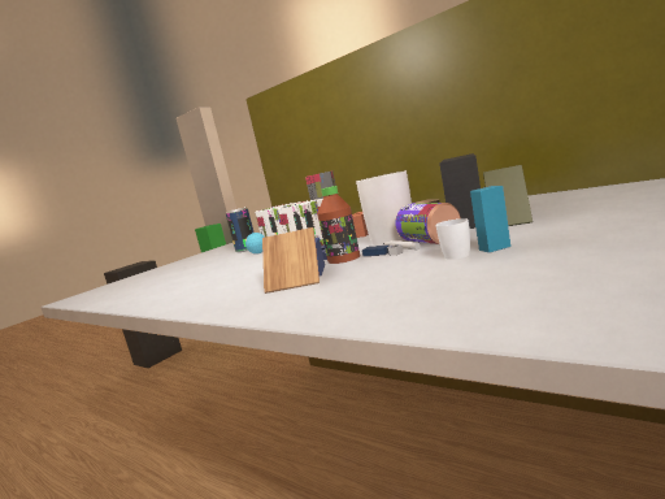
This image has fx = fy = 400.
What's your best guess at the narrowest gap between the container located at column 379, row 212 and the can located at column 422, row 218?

0.009 m

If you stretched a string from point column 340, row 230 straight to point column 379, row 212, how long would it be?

0.113 m

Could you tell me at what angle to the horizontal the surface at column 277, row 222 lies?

90°

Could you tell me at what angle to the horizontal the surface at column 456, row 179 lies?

90°

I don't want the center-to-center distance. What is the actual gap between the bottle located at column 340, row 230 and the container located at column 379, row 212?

0.058 m

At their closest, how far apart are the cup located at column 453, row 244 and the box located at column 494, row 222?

0.012 m

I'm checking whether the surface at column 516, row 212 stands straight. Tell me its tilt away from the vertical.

27°

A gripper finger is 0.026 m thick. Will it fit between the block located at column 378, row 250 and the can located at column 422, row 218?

yep

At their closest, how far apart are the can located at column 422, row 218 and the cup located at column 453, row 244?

0.055 m

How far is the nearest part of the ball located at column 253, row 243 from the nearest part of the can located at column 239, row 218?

0.072 m

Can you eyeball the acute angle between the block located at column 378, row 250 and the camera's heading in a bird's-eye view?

57°

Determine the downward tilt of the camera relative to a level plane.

10°

